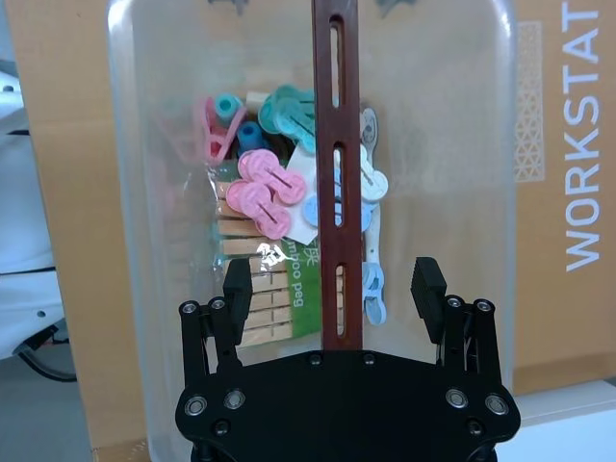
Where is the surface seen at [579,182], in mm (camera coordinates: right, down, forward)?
(273, -49, 373)

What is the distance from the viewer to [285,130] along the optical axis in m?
0.281

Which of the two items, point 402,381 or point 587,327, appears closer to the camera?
point 402,381

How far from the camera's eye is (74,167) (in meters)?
0.314

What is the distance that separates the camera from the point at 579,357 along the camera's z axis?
1.304 ft

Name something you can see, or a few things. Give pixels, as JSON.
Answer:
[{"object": "basket", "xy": [144, 115]}]

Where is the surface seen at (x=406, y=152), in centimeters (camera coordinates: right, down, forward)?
(9.3, -7.3, 34.8)

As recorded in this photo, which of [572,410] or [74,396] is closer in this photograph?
[572,410]

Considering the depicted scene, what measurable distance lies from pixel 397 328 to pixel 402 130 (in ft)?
0.619

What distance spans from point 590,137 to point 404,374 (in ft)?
1.251

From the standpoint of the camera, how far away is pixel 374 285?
0.321m

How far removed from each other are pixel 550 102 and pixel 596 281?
7.51 inches

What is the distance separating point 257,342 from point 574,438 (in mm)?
325

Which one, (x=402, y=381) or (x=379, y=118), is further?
(x=379, y=118)

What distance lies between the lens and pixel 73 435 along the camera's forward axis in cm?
82.3

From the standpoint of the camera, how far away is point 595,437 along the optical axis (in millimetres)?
367

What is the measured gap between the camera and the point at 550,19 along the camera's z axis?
350 millimetres

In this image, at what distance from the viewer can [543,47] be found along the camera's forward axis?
0.353m
